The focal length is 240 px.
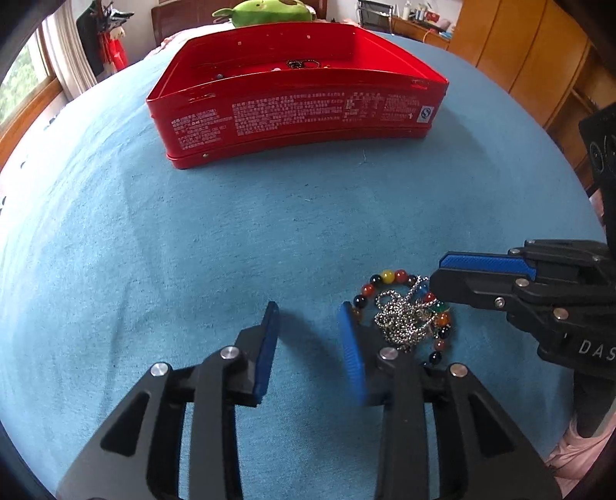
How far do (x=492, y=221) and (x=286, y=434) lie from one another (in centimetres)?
23.1

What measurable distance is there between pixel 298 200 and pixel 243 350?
10.8 cm

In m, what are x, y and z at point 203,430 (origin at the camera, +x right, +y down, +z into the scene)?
(-0.027, 0.045, 0.044)

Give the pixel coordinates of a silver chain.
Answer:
(402, 320)

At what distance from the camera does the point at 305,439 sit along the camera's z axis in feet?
0.33

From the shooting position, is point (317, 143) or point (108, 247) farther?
point (317, 143)

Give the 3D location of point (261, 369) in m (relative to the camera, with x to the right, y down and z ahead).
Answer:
(-0.017, 0.041, 0.076)

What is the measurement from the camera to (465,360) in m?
0.12

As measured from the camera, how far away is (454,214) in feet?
0.55

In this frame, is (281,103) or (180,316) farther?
(281,103)

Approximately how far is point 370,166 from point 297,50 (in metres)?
0.26

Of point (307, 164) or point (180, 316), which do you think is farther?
point (307, 164)

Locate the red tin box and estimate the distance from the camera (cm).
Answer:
[292, 111], 15.5 cm

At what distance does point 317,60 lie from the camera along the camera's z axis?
27.8cm

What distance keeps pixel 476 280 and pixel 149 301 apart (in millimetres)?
183

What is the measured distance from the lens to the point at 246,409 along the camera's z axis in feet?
0.34

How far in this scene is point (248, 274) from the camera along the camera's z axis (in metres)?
0.14

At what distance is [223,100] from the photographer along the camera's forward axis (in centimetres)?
13.0

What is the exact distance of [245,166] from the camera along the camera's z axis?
170mm

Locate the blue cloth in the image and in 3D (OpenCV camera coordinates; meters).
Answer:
(192, 230), at (-0.078, -0.016, 0.144)
